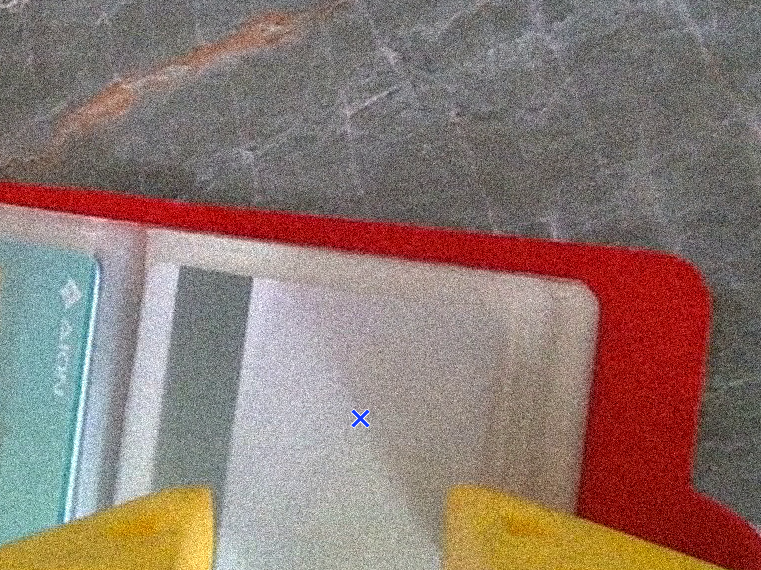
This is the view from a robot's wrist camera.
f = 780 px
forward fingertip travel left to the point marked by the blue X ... 0.013 meters
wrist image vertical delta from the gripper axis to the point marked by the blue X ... 0.005 meters up
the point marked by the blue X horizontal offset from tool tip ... 0.004 meters to the right
